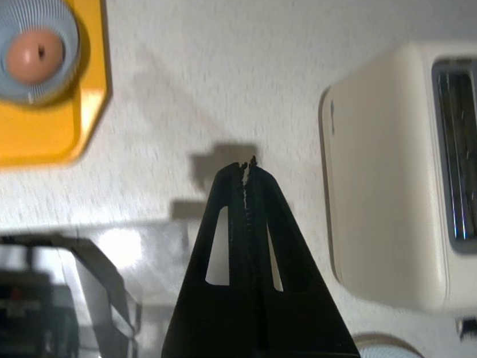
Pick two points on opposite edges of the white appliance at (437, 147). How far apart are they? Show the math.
True span: about 20.1 cm
Edges: (425, 43), (456, 312)
Span in pixels = sqrt((456 - 425)^2 + (312 - 43)^2) = 271 px
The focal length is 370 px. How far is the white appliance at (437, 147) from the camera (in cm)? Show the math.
Distance = focal length * true span / span in pixels = 370 * 20.1 / 271 = 27.4 cm
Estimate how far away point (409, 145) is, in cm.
27.7
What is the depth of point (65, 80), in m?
0.339
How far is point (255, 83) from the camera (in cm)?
41.1
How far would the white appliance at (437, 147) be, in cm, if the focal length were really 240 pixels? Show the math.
Distance = focal length * true span / span in pixels = 240 * 20.1 / 271 = 17.8 cm
